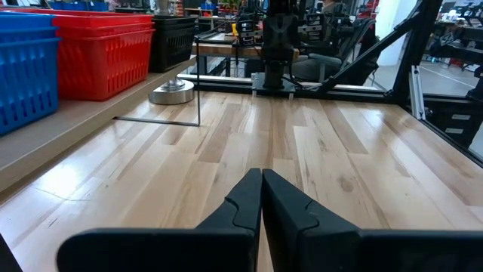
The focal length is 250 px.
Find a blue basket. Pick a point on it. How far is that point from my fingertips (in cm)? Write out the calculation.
Where the fingertips would meet: pixel (265, 181), depth ~ 11.0 cm
Blue basket: pixel (29, 97), depth ~ 17.1 cm
Forward = object depth - fingertip depth = 17.1 - 11.0 = 6.1 cm
Right of the fingertips ~ -16.1 cm
Down from the fingertips ~ -4.8 cm
Straight-line distance = sqrt(forward**2 + right**2 + down**2) = sqrt(6.1**2 + (-16.1)**2 + (-4.8)**2) = 17.9 cm
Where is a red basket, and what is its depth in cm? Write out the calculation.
Location: (103, 61)
Opposite edges: (104, 36), (109, 97)
Apparent span = sqrt((109 - 104)**2 + (97 - 36)**2) = 61 px
True span ~ 5.5 cm
Distance from the camera = focal length * true span / apparent span = 250 * 5.5 / 61 = 22.5 cm
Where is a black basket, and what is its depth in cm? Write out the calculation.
Location: (173, 36)
Opposite edges: (170, 68), (174, 17)
Apparent span = sqrt((174 - 170)**2 + (68 - 17)**2) = 51 px
True span ~ 6.8 cm
Distance from the camera = focal length * true span / apparent span = 250 * 6.8 / 51 = 33.3 cm
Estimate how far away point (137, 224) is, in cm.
28.9
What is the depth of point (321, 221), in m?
0.06
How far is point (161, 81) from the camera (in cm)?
33.2
